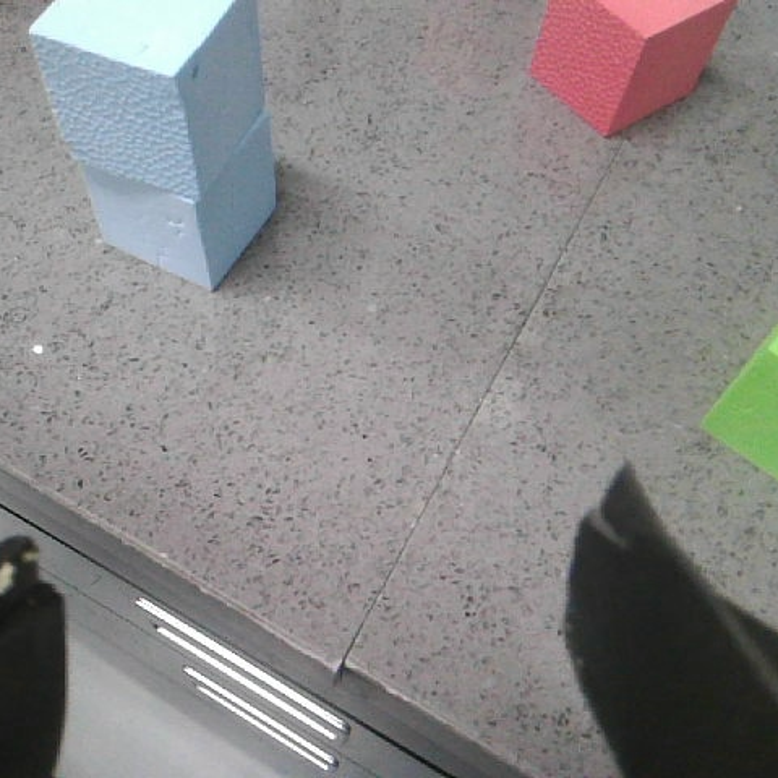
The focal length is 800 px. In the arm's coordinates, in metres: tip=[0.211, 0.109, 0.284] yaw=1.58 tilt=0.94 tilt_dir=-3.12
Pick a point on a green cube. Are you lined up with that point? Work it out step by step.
Green cube: pixel (764, 417)
Going straight down, the gripper lands at: (326, 761)
Gap right in the picture ≈ 0.163 m
Gap up in the picture ≈ 0.110 m
Picture right, in the arm's axes = (cos(yaw), sin(yaw)) = (cos(1.58), sin(1.58)) = (-0.009, 1.000)
Picture up, in the arm's axes = (-sin(yaw), cos(yaw)) = (-1.000, -0.009)
Move = gap right * picture right + gap up * picture up = 0.163 * (-0.009, 1.000) + 0.110 * (-1.000, -0.009) = (-0.111, 0.162) m
New position = tip + move = (0.211, 0.109) + (-0.111, 0.162) = (0.100, 0.271) m
Distance to move = sqrt((-0.111)^2 + 0.162^2) = 0.196 m
Lined up (within 0.02 m)? 0.196 >= 0.02, so no
